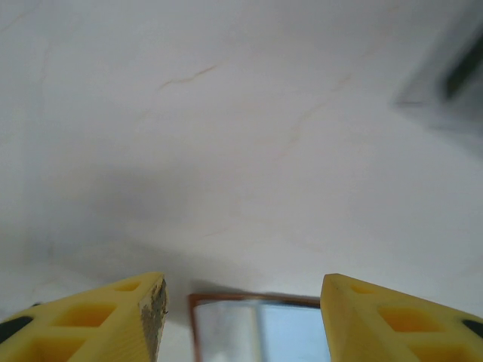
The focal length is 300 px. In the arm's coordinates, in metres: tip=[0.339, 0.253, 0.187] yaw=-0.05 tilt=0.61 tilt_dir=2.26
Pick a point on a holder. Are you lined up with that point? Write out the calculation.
Holder: at (256, 328)
Spot straight below the gripper: (330, 215)
Gap right in the picture ≈ -0.065 m
Gap up in the picture ≈ -0.112 m
Picture right, in the arm's axes = (cos(yaw), sin(yaw)) = (cos(-0.05), sin(-0.05)) = (0.999, -0.050)
Picture up, in the arm's axes = (-sin(yaw), cos(yaw)) = (0.050, 0.999)
Move = gap right · picture right + gap up · picture up = -0.065 · (0.999, -0.050) + (-0.112) · (0.050, 0.999) = (-0.071, -0.109) m
Goal = tip + move = (0.339, 0.253) + (-0.071, -0.109) = (0.268, 0.144) m
Length of the move = √((-0.071)² + (-0.109)²) = 0.130 m
Lined up (within 0.02 m)? 0.130 ≥ 0.02, so no
